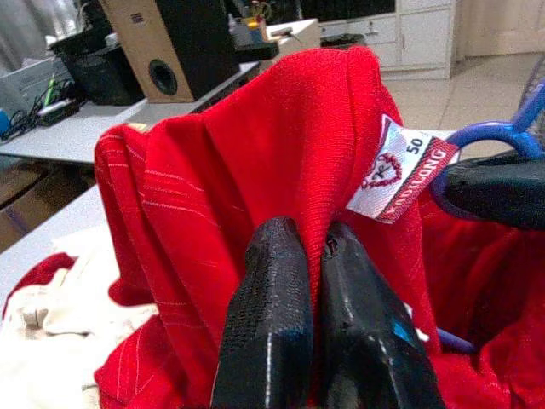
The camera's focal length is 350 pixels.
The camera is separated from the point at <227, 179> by 5.6 in.
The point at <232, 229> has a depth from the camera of 5.7 in.
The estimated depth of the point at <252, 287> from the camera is 2.6 in.
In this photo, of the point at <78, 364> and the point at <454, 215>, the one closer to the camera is the point at <454, 215>.
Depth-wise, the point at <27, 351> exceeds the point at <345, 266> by 11.1 in.
